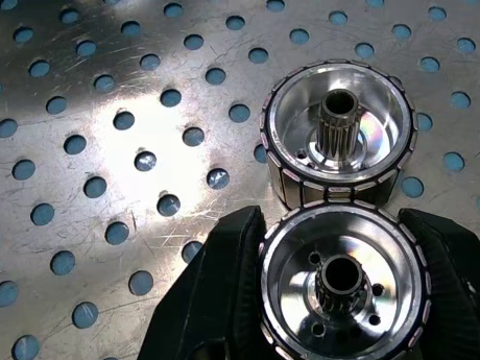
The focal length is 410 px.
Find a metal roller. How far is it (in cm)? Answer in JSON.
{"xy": [343, 283], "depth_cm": 8.6}
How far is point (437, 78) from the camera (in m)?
0.13
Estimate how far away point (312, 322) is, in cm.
8.2
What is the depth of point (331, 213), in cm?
9.0
